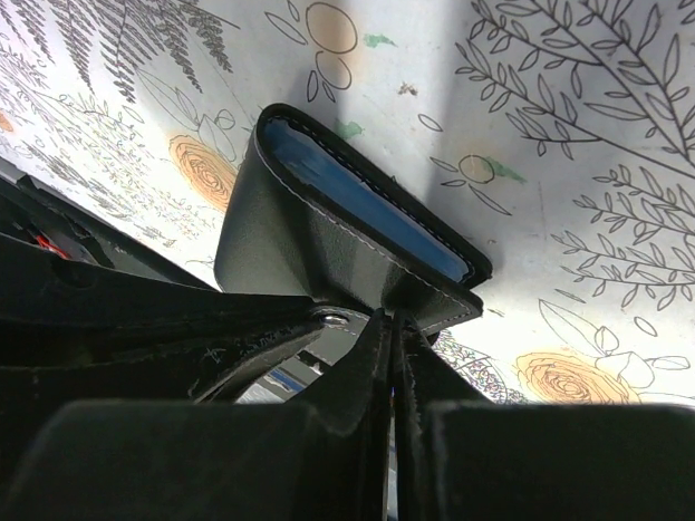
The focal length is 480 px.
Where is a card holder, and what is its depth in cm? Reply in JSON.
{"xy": [334, 239], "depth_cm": 13.0}
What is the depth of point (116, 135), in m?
0.195
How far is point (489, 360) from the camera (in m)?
0.173
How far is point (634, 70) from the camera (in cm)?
7.6
